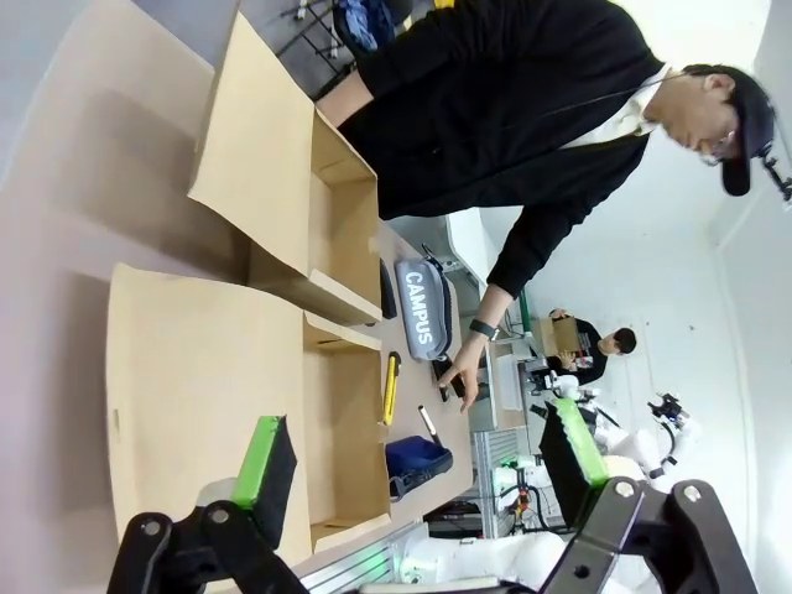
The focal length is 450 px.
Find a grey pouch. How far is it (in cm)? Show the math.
Position in the image: (425, 296)
Edge pixels: (418, 259), (435, 359)
Size in the image = sqrt((435 - 418)**2 + (359 - 259)**2) = 101 px
Actual size ~ 21.6 cm
Depth = focal length * actual size / size in the image = 450 * 21.6 / 101 = 96.2 cm
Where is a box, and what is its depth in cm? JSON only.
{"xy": [276, 170], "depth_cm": 42.2}
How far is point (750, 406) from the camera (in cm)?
231.6
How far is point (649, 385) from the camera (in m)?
2.81
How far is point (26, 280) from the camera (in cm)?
24.8
